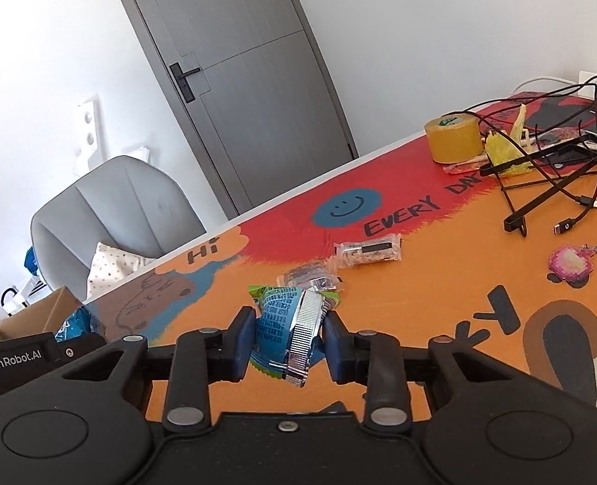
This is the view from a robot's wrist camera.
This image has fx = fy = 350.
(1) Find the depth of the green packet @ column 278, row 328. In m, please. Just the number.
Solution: 0.12
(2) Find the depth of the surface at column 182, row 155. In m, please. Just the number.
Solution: 1.76
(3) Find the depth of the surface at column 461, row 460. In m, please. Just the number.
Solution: 0.04
